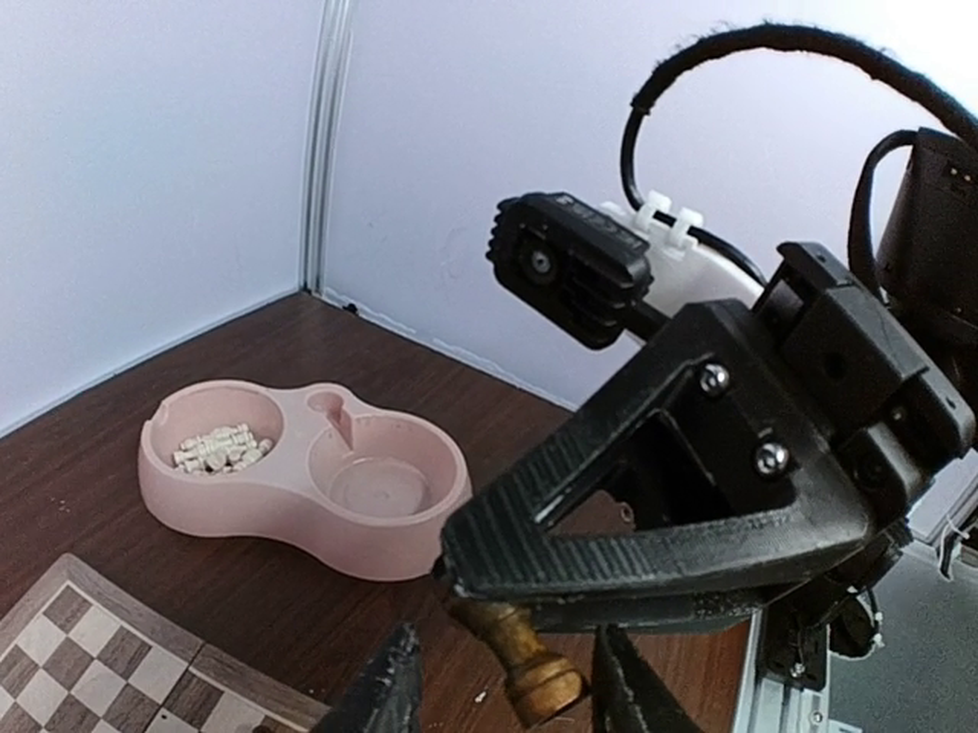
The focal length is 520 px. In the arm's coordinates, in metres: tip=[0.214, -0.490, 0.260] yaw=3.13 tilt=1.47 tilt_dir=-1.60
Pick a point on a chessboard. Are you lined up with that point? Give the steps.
Chessboard: at (93, 663)
Where the gripper would land if lowered vertically: (508, 648)
Offset right in the picture ~ -0.223 m
Offset up in the picture ~ 0.043 m (measured parallel to the ground, though from here the point appears below the landing spot)
Picture right, in the arm's axes = (cos(yaw), sin(yaw)) = (cos(3.13), sin(3.13)) = (-1.000, 0.012)
Picture up, in the arm's axes = (-sin(yaw), cos(yaw)) = (-0.012, -1.000)
Move = offset right * picture right + offset up * picture up = -0.223 * (-1.000, 0.012) + 0.043 * (-0.012, -1.000) = (0.222, -0.046) m
New position = tip + move = (0.214, -0.490) + (0.222, -0.046) = (0.436, -0.536) m
Length of the move = sqrt(0.222**2 + (-0.046)**2) = 0.227 m
Lined up (within 0.02 m)? 0.227 >= 0.02, so no
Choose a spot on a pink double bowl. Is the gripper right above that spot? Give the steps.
Pink double bowl: at (358, 484)
Where the gripper would land if lowered vertically: (508, 648)
Offset right in the picture ~ -0.091 m
Offset up in the picture ~ 0.274 m
Picture right, in the arm's axes = (cos(yaw), sin(yaw)) = (cos(3.13), sin(3.13)) = (-1.000, 0.012)
Picture up, in the arm's axes = (-sin(yaw), cos(yaw)) = (-0.012, -1.000)
Move = offset right * picture right + offset up * picture up = -0.091 * (-1.000, 0.012) + 0.274 * (-0.012, -1.000) = (0.088, -0.275) m
New position = tip + move = (0.214, -0.490) + (0.088, -0.275) = (0.302, -0.765) m
Length of the move = sqrt(0.088**2 + (-0.275)**2) = 0.289 m
Lined up (within 0.02 m)? 0.289 >= 0.02, so no
